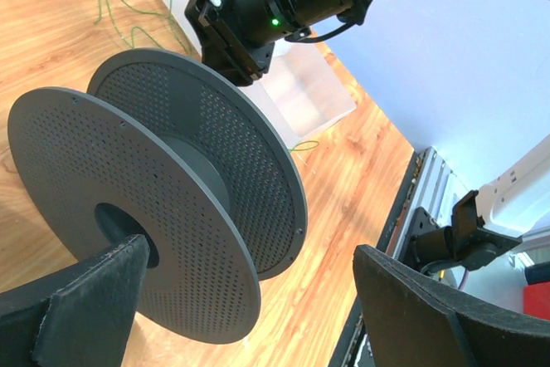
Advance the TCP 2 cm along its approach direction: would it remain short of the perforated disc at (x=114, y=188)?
Yep.

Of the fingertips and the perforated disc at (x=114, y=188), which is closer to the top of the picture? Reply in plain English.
The perforated disc at (x=114, y=188) is closer to the top edge than the fingertips.

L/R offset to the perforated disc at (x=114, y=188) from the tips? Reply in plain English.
The lateral shift required before the jaws line up with the perforated disc at (x=114, y=188) is 7.6 cm left.

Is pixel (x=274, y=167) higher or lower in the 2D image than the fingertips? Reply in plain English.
Pixel (x=274, y=167) is higher in the 2D image.

